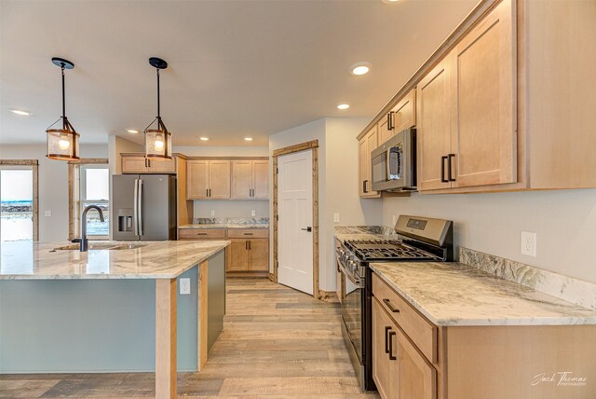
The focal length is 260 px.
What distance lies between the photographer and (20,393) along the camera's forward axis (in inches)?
72.4

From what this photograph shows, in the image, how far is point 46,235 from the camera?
5.18 meters

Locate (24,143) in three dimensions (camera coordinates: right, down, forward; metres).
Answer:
(-5.27, -1.09, 5.00)

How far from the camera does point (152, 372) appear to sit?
2.04m

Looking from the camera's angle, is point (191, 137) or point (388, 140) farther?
point (191, 137)

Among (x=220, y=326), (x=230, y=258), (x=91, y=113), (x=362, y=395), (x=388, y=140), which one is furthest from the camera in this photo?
(x=230, y=258)

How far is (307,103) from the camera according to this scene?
3.04 m

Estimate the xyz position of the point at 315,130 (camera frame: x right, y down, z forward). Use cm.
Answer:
(25, -99, 369)

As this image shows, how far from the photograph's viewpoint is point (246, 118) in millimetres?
3592

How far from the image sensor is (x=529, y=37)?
97cm

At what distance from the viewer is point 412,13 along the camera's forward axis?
1.59m

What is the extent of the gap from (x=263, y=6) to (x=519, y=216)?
6.03ft

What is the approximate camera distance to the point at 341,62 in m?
2.15

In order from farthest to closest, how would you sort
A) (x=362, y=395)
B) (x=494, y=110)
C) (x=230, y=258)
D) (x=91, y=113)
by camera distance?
1. (x=230, y=258)
2. (x=91, y=113)
3. (x=362, y=395)
4. (x=494, y=110)

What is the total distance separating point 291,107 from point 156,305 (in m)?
2.50

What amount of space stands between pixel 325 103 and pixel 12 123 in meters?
4.55

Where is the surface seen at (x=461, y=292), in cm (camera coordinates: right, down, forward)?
(76, 43, 121)

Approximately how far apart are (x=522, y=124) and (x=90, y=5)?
229cm

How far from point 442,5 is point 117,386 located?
3.35 m

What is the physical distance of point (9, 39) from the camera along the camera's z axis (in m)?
1.83

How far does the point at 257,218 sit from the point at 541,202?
4.48 m

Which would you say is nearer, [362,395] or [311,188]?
[362,395]

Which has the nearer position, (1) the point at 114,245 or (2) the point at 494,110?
(2) the point at 494,110
